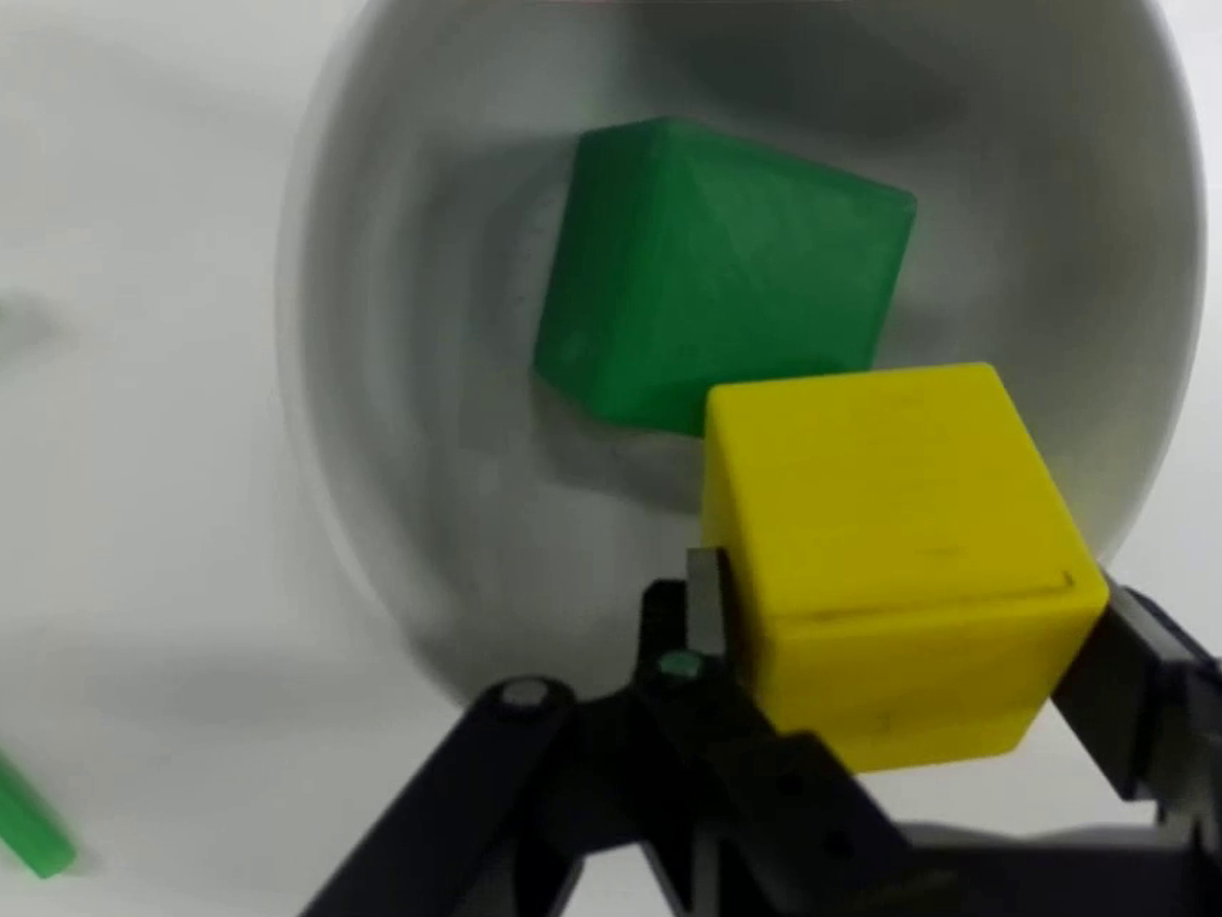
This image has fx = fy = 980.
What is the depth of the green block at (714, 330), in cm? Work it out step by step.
Actual size ≈ 5.0 cm
Edge pixels: (693, 436), (753, 143)
Size in the image = √((753 − 693)² + (436 − 143)²) = 299 px
Distance from the camera = focal length × actual size ÷ size in the image = 980 × 5.0 ÷ 299 = 16.4 cm
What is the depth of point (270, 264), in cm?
19.2
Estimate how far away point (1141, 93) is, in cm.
16.0
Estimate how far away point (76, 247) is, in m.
0.179
